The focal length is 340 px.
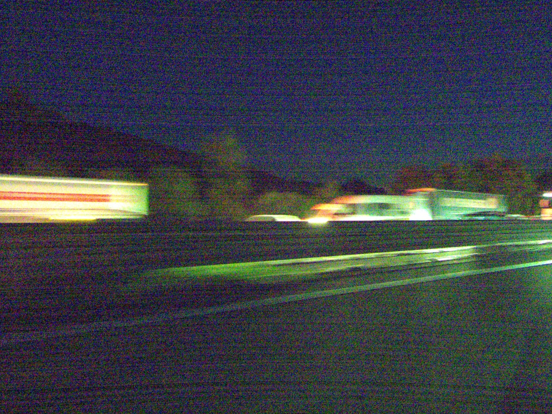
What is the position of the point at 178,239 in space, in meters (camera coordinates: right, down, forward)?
(-1.75, 0.57, 6.27)

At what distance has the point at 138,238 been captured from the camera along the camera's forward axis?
589 cm

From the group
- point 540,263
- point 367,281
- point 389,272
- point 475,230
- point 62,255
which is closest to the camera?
point 62,255

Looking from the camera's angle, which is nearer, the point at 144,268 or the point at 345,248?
the point at 144,268

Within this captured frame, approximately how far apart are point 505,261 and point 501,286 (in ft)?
12.0

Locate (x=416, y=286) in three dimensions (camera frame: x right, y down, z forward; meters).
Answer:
(2.68, 1.45, 6.30)

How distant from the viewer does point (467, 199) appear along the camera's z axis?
116ft

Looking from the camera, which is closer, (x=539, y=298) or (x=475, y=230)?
(x=539, y=298)

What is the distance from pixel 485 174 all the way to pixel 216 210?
45.0m

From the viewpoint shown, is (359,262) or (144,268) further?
(359,262)

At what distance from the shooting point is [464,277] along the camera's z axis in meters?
7.19

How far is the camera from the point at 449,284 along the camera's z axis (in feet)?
21.4

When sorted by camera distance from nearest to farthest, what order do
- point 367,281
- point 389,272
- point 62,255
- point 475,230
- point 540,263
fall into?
point 62,255, point 367,281, point 389,272, point 540,263, point 475,230

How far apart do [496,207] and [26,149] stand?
65894 mm

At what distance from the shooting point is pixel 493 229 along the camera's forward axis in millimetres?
10950

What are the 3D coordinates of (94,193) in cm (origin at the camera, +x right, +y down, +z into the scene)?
(-820, -61, 1605)

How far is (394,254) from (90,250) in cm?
855

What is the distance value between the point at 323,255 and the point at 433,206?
94.5 feet

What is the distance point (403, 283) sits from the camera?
661 cm

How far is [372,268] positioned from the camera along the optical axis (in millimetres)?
8009

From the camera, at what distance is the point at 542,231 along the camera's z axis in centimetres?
1237

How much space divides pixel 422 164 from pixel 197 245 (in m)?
46.9

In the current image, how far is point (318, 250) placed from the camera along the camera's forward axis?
7.61 metres
